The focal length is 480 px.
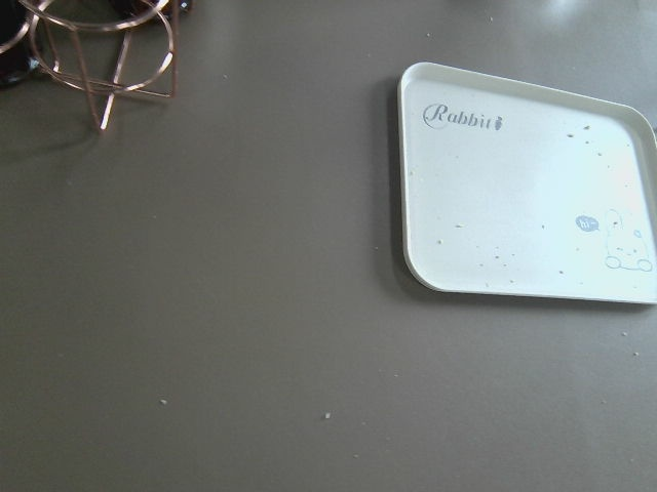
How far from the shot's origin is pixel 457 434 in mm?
364

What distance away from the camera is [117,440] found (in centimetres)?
29.7

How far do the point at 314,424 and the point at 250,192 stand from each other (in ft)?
0.587

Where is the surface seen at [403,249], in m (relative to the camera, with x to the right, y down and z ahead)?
(0.061, 0.001, 0.389)

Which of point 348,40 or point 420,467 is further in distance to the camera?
point 348,40

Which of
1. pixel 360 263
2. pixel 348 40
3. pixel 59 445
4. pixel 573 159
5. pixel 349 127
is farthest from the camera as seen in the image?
pixel 573 159

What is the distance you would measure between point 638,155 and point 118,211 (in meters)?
0.521

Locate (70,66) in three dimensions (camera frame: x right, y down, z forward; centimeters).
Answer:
(-19.3, -13.7, 35.6)

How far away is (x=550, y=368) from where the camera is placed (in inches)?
16.01

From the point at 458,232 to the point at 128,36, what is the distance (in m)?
0.314

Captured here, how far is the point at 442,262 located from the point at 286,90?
0.198 m

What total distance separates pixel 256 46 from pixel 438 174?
0.195 meters

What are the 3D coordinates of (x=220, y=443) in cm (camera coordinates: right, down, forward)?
(-7.1, 12.8, 31.4)

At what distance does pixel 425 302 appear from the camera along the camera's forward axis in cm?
38.9

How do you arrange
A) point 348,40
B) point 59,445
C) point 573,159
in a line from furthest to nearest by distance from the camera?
point 573,159
point 348,40
point 59,445

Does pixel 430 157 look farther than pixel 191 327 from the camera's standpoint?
Yes

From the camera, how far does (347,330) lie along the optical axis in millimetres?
362

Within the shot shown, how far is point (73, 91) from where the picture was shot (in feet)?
1.155

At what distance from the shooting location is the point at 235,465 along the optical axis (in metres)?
0.313

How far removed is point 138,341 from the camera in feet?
1.038

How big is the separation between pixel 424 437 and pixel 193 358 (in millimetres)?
179

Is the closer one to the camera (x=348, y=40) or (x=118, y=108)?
(x=118, y=108)

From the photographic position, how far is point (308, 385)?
342mm
